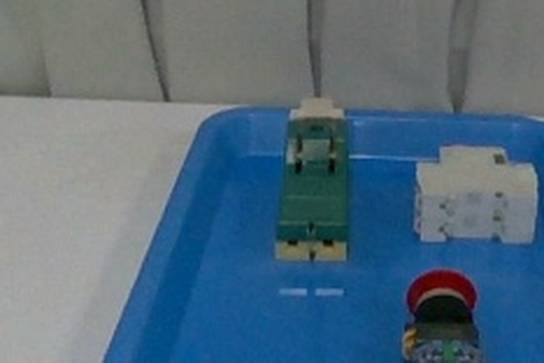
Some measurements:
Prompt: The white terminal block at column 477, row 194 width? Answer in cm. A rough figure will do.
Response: 7 centimetres

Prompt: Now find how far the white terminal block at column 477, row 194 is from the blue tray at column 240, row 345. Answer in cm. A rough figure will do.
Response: 17 centimetres

